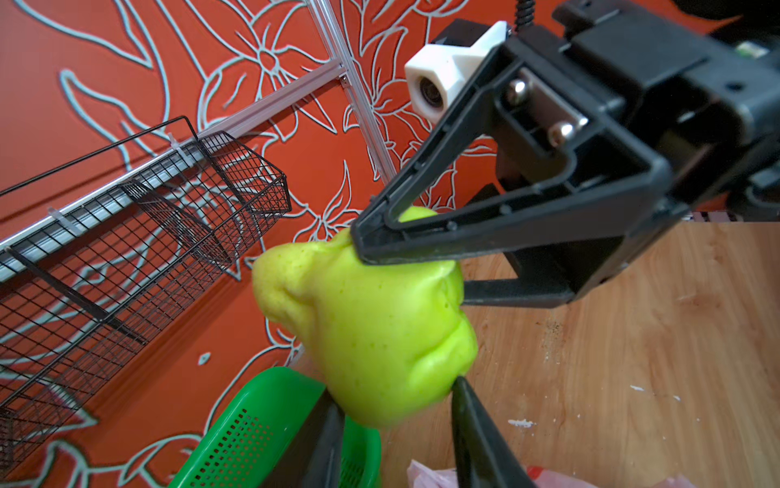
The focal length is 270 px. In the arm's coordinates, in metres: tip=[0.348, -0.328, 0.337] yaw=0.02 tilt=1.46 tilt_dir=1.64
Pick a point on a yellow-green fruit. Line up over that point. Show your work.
Yellow-green fruit: at (380, 324)
Spot straight below the gripper: (394, 392)
Error right in the image ≈ 0.010 m (measured in the arm's xy plane; from this camera angle, the point appears left of the landing spot)
Error up in the image ≈ 0.001 m
Image right, in the arm's axes = (cos(yaw), sin(yaw)) = (cos(0.02), sin(0.02)) = (1.000, 0.020)
Image up, in the arm's axes = (-sin(yaw), cos(yaw)) = (-0.020, 1.000)
Move = error right × image right + error up × image up = 0.010 × (1.000, 0.020) + 0.001 × (-0.020, 1.000) = (0.010, 0.001) m
Goal = tip + move = (0.348, -0.328) + (0.010, 0.001) = (0.358, -0.327) m
Distance to move = √(0.010² + 0.001²) = 0.010 m
Already lined up (within 0.02 m)? 0.010 < 0.02, so yes
